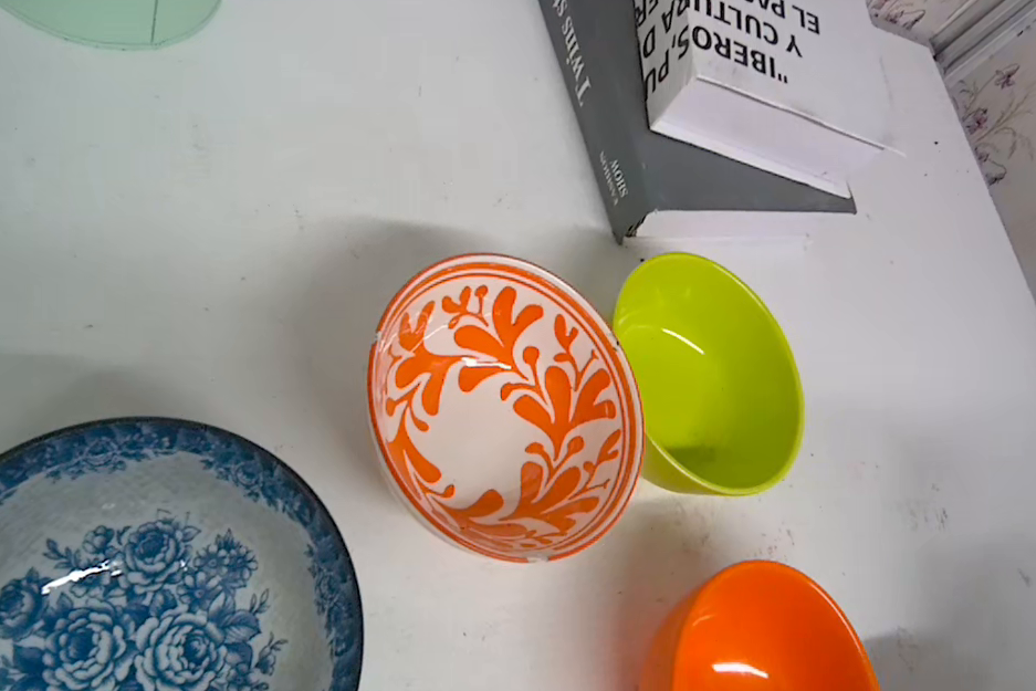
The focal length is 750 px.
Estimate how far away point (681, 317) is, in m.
0.385
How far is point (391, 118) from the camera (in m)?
0.372
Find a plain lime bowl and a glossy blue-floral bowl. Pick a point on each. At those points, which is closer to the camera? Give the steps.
Plain lime bowl: at (708, 351), depth ≈ 39.2 cm
Glossy blue-floral bowl: at (111, 609), depth ≈ 23.4 cm
Compare the depths: 23.4 < 39.2
Closer: glossy blue-floral bowl
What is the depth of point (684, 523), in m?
0.372
